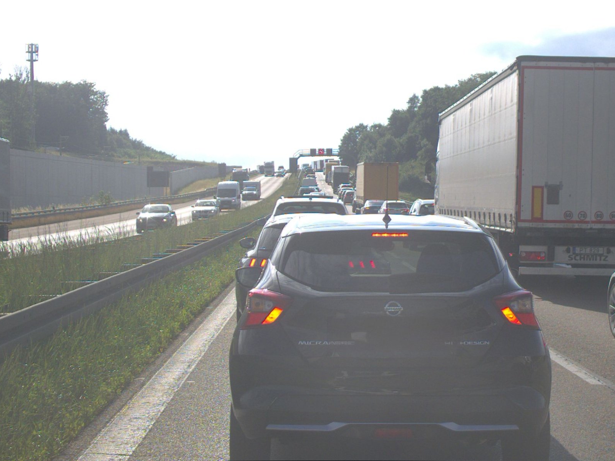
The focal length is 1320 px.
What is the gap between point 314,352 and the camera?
6753mm

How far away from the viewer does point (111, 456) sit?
26.3 ft

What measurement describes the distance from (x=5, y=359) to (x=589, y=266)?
19052mm

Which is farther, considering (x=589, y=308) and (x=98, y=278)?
(x=589, y=308)

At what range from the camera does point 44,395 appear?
8858 mm

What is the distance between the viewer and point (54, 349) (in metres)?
10.7

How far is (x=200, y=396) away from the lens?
10.4 meters

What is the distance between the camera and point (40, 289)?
11.0 m

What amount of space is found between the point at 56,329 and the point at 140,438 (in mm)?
2419

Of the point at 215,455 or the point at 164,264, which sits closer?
the point at 215,455

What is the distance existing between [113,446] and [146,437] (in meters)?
0.42

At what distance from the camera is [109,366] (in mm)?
10717

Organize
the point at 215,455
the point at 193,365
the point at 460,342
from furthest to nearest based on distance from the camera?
the point at 193,365, the point at 215,455, the point at 460,342

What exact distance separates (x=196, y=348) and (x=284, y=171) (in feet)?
23.9

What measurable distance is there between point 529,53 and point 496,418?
52.9ft

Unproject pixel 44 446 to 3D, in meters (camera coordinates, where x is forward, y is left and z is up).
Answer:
(7.91, 1.57, -1.29)

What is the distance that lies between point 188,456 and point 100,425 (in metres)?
1.79

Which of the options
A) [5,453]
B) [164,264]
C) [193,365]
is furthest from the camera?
[164,264]

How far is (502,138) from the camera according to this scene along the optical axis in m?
25.2

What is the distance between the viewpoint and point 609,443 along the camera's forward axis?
858 centimetres

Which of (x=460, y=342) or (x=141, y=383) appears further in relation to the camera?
(x=141, y=383)

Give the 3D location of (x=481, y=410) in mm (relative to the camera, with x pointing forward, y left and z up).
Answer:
(6634, -879, -903)

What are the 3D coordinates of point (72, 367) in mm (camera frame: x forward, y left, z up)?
(9509, 1689, -978)
